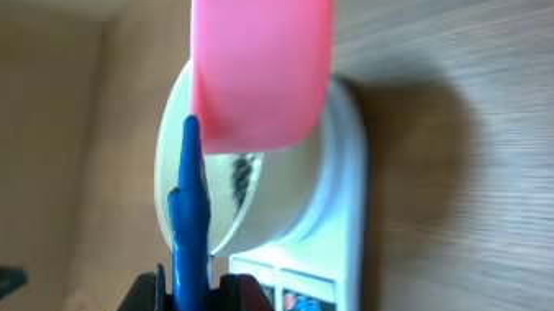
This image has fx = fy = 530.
> Give me the range from the camera to pixel column 546, row 87. Give it in cm.
Approximately 29.8 centimetres
> Give me the range from the camera to pixel column 220, row 221. Give it in cm.
Approximately 44.8 centimetres
> Give me the range from the camera to pixel column 25, row 89. Give it in cm.
Approximately 101.7 centimetres
> Give me the range from the camera to pixel column 49, row 100. Give it in cm.
Approximately 104.5 centimetres
> Give me the range from the camera to pixel column 351, row 35. Give it in cm.
Approximately 42.9 centimetres
> Give me the range from the camera to pixel column 2, row 197. Give it in cm.
Approximately 100.1 centimetres
> For this image, determine the depth of pixel column 43, row 175. Give it in cm.
Approximately 104.2 centimetres
